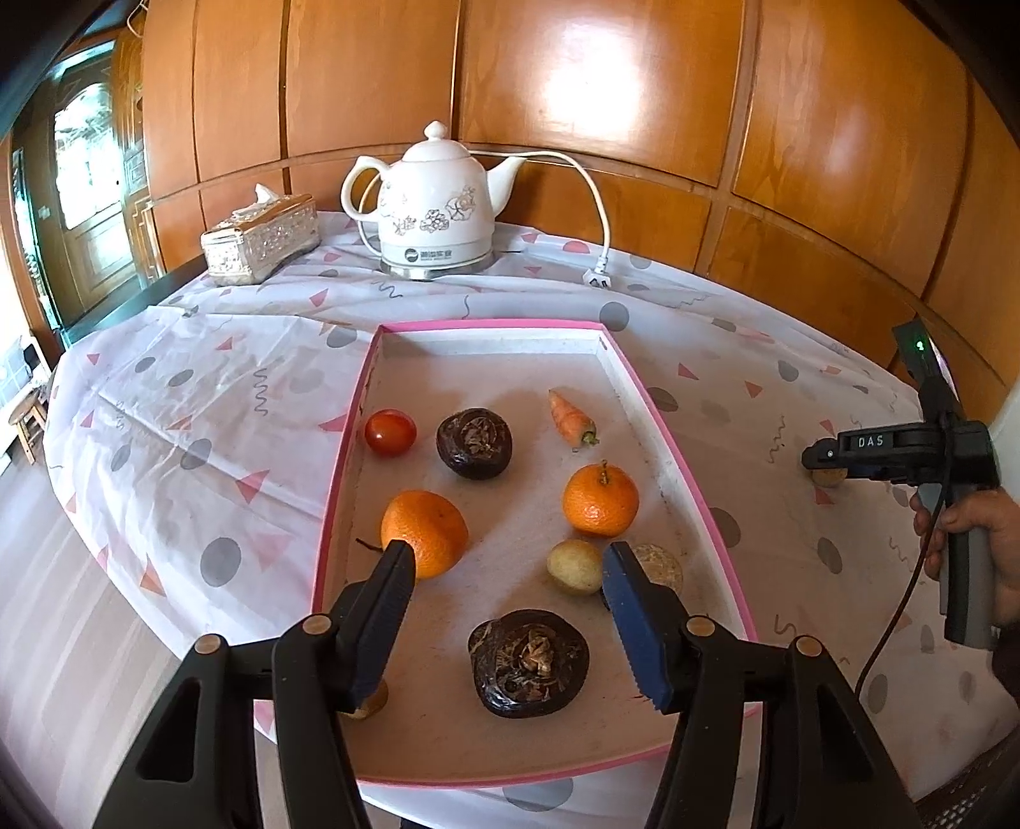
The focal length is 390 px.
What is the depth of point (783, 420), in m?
0.311
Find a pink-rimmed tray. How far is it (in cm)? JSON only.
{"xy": [433, 735], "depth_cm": 12.9}
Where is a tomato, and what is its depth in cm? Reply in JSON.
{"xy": [391, 433], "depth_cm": 22.2}
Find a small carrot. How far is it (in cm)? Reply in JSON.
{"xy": [572, 421], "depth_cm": 24.2}
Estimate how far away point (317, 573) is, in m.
0.148
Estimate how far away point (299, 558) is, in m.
0.182
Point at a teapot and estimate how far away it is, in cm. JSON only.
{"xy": [437, 211], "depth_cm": 38.0}
